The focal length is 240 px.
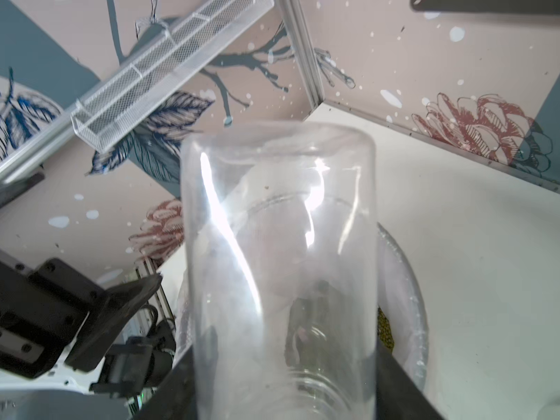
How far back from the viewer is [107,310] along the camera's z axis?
20.2cm

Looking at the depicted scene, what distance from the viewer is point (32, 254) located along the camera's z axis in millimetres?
560

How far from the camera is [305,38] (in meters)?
0.661

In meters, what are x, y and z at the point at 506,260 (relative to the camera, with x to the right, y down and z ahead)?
(0.379, 0.078, 0.383)

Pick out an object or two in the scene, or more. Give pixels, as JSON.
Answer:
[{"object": "clear short jar", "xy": [275, 255]}]

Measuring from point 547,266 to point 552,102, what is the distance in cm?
24.3

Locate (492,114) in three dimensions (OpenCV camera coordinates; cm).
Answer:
(40.7, -16.9, 43.7)

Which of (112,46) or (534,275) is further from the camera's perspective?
(112,46)

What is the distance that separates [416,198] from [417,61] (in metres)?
0.267

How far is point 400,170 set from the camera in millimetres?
540

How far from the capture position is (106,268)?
68.2 centimetres

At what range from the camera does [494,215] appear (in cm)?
42.2

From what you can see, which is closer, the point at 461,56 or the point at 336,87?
the point at 461,56

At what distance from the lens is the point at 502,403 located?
1.030ft

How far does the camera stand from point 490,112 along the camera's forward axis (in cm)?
43.8

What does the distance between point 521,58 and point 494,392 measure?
18.28 inches

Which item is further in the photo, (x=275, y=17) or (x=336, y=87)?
(x=336, y=87)

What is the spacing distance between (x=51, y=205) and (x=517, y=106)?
94.6 cm
